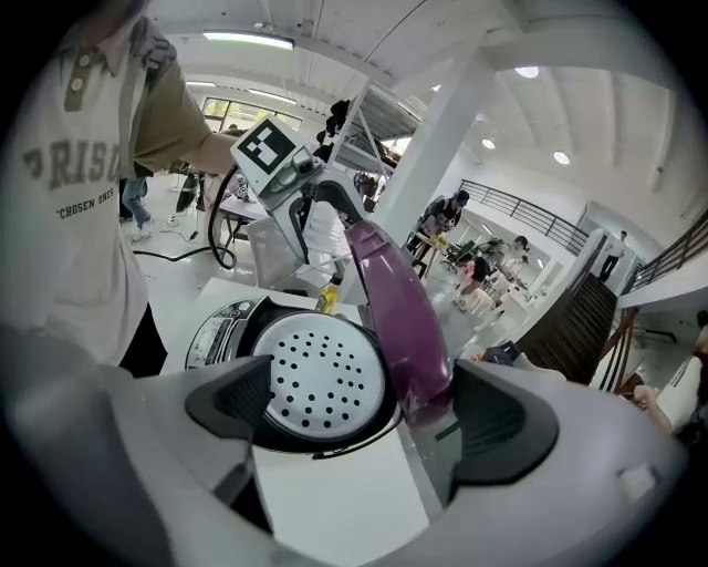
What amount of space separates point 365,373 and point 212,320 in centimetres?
29.8

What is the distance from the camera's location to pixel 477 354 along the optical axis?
2.791 feet

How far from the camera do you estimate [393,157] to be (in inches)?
50.20

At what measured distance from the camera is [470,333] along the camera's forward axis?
2167 mm

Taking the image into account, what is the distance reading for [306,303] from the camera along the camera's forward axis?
24.46 inches

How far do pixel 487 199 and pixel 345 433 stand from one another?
300.68 inches

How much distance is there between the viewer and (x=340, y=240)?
182.0 cm

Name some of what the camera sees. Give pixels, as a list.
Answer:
- lid [398, 305]

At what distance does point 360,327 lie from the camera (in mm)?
378

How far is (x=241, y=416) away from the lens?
0.043m

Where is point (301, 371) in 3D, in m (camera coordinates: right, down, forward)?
(-0.104, 0.168, 0.269)

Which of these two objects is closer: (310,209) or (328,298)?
(328,298)

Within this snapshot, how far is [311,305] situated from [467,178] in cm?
816.6

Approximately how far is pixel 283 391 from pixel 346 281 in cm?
124.5

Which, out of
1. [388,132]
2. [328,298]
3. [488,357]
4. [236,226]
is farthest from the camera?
[236,226]

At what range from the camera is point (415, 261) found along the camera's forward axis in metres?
1.282

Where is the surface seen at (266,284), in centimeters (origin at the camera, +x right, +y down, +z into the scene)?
(-50.6, 2.9, 83.5)

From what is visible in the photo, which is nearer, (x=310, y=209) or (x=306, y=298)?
(x=306, y=298)
